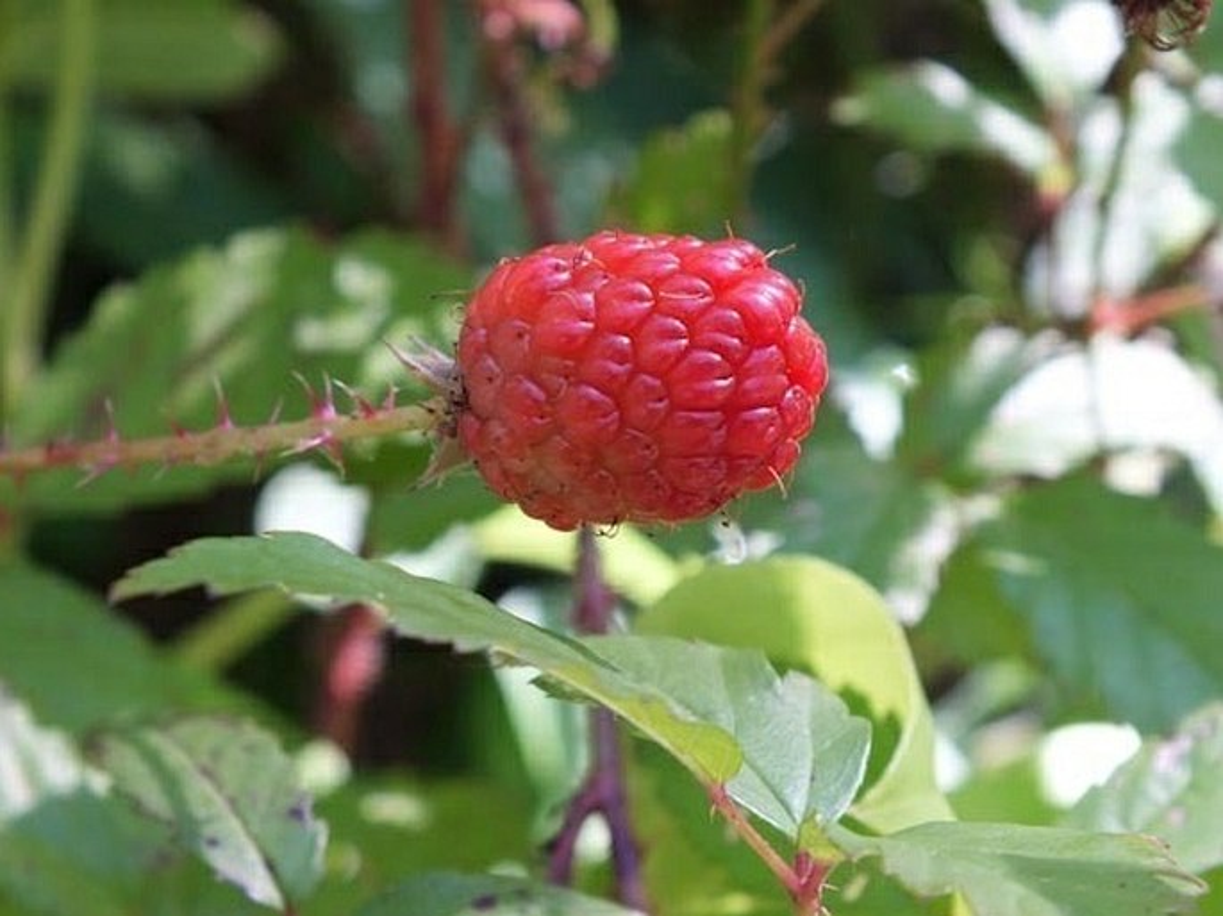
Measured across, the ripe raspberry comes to 1.6 cm.
